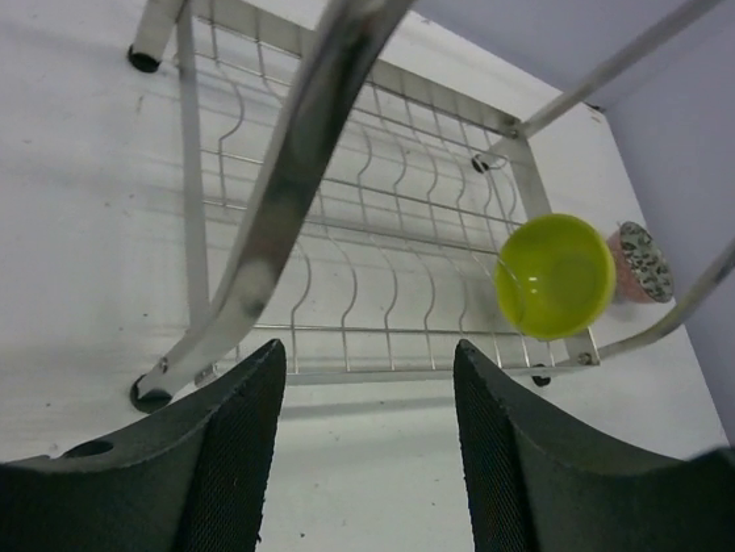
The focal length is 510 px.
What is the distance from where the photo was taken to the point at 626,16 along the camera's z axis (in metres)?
0.766

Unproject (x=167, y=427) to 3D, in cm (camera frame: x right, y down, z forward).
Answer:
(-3.2, 2.4, 8.2)

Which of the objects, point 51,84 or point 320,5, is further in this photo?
point 320,5

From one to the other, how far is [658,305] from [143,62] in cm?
73.8

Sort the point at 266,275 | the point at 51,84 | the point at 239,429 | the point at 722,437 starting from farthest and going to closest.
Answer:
the point at 722,437, the point at 51,84, the point at 266,275, the point at 239,429

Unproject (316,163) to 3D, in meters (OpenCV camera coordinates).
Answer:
(-0.016, -0.036, 0.164)

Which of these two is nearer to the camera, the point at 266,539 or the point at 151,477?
the point at 151,477

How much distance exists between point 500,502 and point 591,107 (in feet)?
3.356

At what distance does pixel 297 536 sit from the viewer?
0.325 meters

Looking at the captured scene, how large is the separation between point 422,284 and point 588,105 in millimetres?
684

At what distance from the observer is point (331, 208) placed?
45.6 cm

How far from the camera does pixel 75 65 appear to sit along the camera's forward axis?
0.374 meters

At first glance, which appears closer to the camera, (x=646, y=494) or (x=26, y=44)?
(x=646, y=494)

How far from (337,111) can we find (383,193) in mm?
351

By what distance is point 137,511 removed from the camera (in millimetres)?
62

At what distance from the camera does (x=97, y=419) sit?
292 mm

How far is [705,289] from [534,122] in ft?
0.816

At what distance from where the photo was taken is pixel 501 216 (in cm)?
60.8

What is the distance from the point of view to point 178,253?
1.180 feet

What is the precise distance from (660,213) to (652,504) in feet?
3.193

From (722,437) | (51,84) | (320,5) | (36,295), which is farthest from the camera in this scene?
(722,437)

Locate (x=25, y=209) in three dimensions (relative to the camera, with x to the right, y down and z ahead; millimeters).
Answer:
(-206, -40, 317)

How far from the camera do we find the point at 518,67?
2.729 ft
